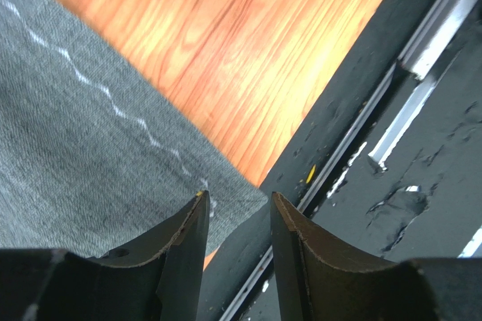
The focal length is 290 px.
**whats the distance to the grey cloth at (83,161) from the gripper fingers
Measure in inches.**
3.2 inches

